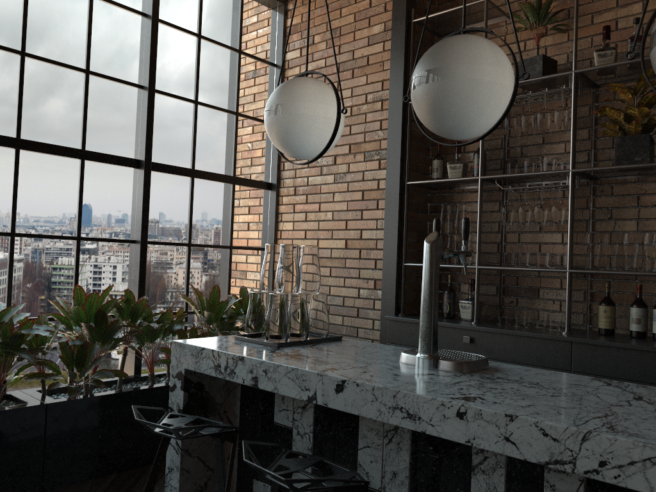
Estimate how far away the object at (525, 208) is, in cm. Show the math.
Endpoints: (524, 188), (526, 224)
Real size: about 22.6 cm
Size in the image = sqrt((526 - 524)^2 + (224 - 188)^2) = 36 px
Focal length: about 570 px
Depth = focal length * real size / size in the image = 570 * 22.6 / 36 = 357.8 cm
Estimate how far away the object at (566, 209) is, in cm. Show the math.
Endpoints: (567, 189), (565, 223)
Real size: about 20.7 cm
Size in the image = sqrt((567 - 565)^2 + (223 - 189)^2) = 34 px
Depth = focal length * real size / size in the image = 570 * 20.7 / 34 = 347.0 cm
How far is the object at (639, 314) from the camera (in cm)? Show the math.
Endpoints: (639, 284), (638, 338)
Real size: about 30.2 cm
Size in the image = sqrt((639 - 638)^2 + (338 - 284)^2) = 54 px
Depth = focal length * real size / size in the image = 570 * 30.2 / 54 = 318.8 cm
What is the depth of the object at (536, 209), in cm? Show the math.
Endpoints: (539, 190), (539, 224)
Real size: about 21.7 cm
Size in the image = 224 - 190 = 34 px
Depth = focal length * real size / size in the image = 570 * 21.7 / 34 = 363.8 cm
